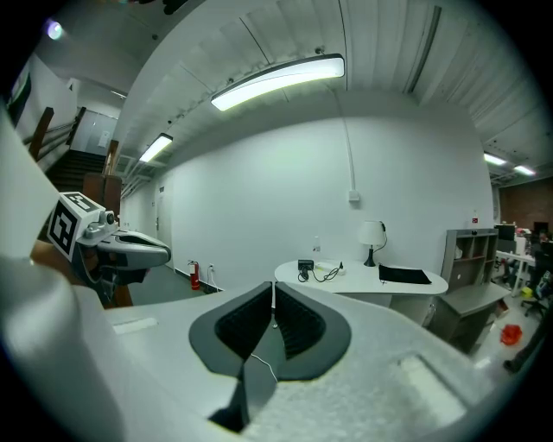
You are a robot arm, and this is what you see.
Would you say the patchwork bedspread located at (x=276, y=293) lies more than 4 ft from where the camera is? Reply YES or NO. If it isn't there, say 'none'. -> none
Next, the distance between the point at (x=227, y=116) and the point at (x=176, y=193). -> 5.5 ft
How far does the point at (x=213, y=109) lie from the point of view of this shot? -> 4.6 ft
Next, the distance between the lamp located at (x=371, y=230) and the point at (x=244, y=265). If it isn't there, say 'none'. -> 4.4 ft
